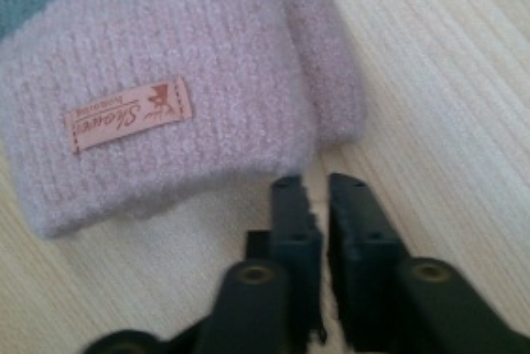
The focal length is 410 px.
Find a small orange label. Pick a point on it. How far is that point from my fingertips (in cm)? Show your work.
Where the fingertips would meet: pixel (313, 202), depth ≈ 11.2 cm
Small orange label: pixel (151, 106), depth ≈ 9.7 cm
Forward = object depth - fingertip depth = 9.7 - 11.2 = -1.5 cm
Right of the fingertips ≈ -4.0 cm
Down from the fingertips ≈ -2.4 cm
Distance = √(forward² + right² + down²) = √((-1.5)² + (-4.0)² + (-2.4)²) = 4.9 cm
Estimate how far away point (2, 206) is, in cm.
13.3
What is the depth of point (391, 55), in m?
0.13
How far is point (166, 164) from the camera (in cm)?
9.8
